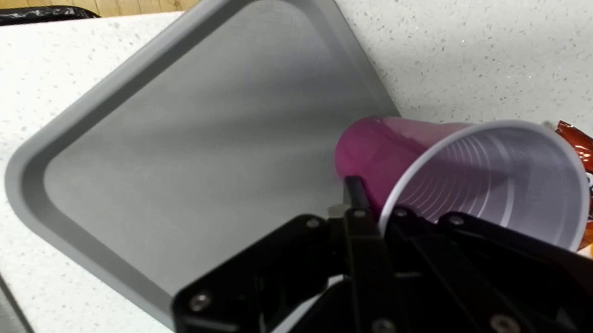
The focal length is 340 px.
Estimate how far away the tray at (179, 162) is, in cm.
28.6
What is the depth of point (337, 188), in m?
0.32
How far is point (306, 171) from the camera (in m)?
0.31
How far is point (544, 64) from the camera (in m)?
0.31
